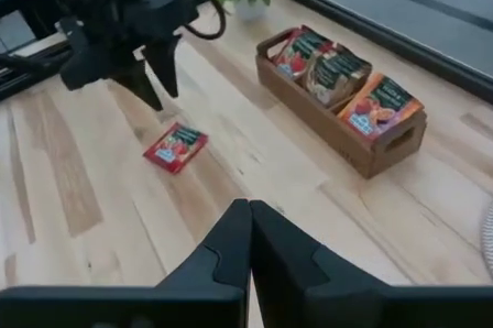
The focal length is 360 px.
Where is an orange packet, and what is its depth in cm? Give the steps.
Pixel: (383, 105)
Opposite edges: (361, 134), (400, 87)
Size in the image = √((400 − 361)² + (134 − 87)²) = 61 px
Real size ≈ 6.7 cm
Depth = focal length × real size ÷ size in the image = 360 × 6.7 ÷ 61 = 39.5 cm
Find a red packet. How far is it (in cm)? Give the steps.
Pixel: (183, 141)
Opposite edges: (158, 164), (193, 129)
Size in the image = √((193 − 158)² + (164 − 129)²) = 49 px
Real size ≈ 7.4 cm
Depth = focal length × real size ÷ size in the image = 360 × 7.4 ÷ 49 = 54.4 cm
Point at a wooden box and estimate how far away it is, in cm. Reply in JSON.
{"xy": [373, 155], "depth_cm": 38.7}
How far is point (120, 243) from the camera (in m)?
0.430
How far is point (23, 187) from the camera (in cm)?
52.9
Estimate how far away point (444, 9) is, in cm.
204.0
